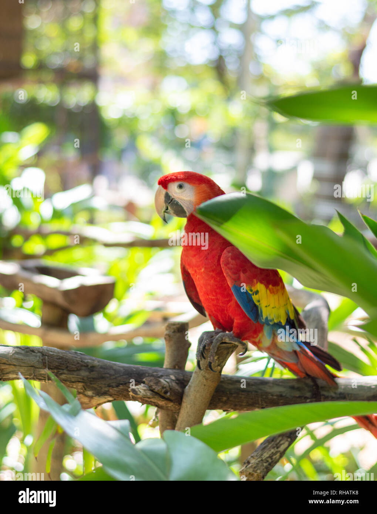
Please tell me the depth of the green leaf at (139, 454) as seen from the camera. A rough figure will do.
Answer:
64 cm
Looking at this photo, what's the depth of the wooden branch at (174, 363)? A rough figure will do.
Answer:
102 cm
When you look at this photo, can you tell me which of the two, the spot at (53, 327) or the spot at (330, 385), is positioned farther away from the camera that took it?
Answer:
the spot at (53, 327)
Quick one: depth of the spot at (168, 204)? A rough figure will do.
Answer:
111 cm
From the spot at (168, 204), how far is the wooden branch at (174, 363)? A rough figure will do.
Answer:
30 cm
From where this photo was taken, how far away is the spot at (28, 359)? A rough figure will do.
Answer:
89 cm
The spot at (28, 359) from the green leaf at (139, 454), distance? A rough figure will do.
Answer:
31 cm
